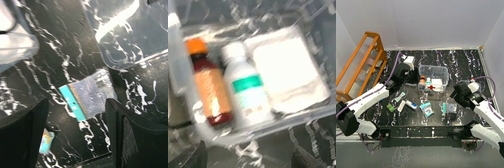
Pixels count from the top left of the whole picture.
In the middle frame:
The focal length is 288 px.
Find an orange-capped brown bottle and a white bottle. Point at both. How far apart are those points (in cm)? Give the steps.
Orange-capped brown bottle: at (210, 90), depth ≈ 30.7 cm
White bottle: at (244, 86), depth ≈ 32.0 cm
Difference in the image plane ≈ 3.6 cm
Depth difference = 32.0 − 30.7 = 1.3 cm
Total distance = √(difference in the image plane² + depth difference²) = √(3.6² + 1.3²) = 3.8 cm
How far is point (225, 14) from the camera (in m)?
0.372
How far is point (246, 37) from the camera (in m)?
0.379
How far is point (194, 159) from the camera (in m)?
0.124
